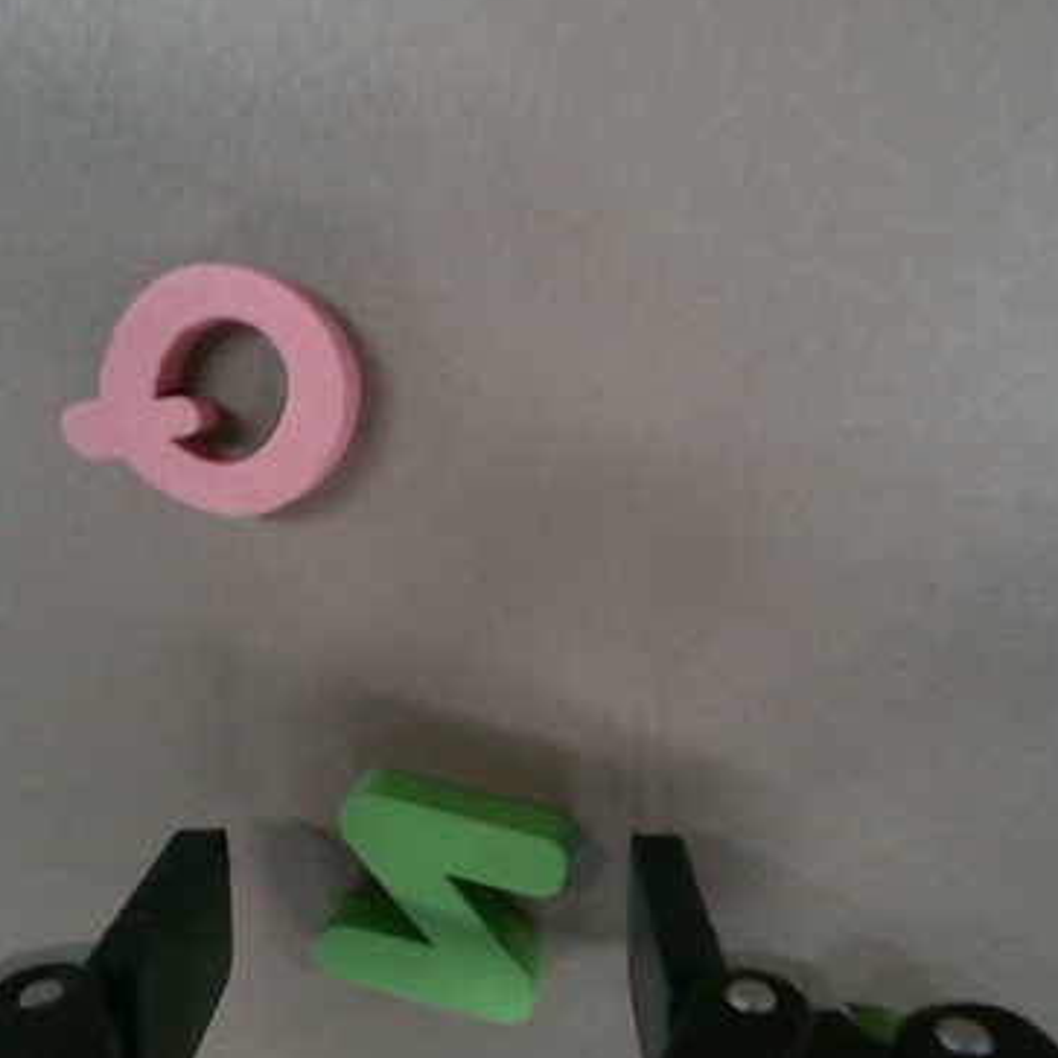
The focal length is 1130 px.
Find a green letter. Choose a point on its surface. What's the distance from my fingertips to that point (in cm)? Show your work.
Where the fingertips would meet: at (425, 929), depth ≈ 16.4 cm
Green letter: at (447, 893), depth ≈ 15.3 cm
Forward = object depth − fingertip depth = 15.3 − 16.4 = -1.1 cm
Right of the fingertips ≈ 0.4 cm
Down from the fingertips ≈ -0.9 cm
Total distance = √(forward² + right² + down²) = √((-1.1)² + 0.4² + (-0.9)²) = 1.5 cm
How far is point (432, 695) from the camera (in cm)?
15.5
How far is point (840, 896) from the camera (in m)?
0.153
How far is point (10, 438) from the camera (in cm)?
15.7
